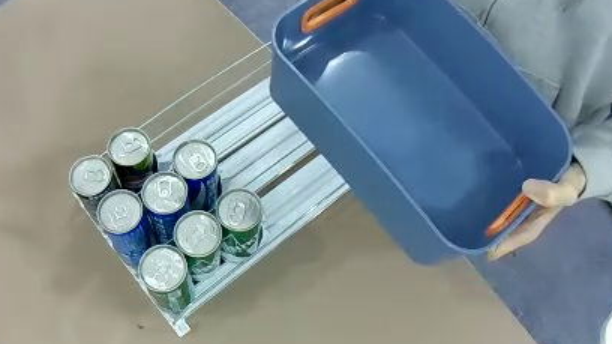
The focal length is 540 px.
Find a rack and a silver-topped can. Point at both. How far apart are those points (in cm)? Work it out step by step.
Rack: at (266, 156), depth ≈ 75.7 cm
Silver-topped can: at (198, 229), depth ≈ 57.8 cm
Difference in the image plane ≈ 13.1 cm
Depth difference = 75.7 - 57.8 = 17.9 cm
Distance = √(difference in the image plane² + depth difference²) = √(13.1² + 17.9²) = 22.2 cm
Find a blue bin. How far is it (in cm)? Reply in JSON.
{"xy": [399, 89], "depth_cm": 62.0}
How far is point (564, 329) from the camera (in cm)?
162.5
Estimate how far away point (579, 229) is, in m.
1.731
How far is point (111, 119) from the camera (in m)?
0.776
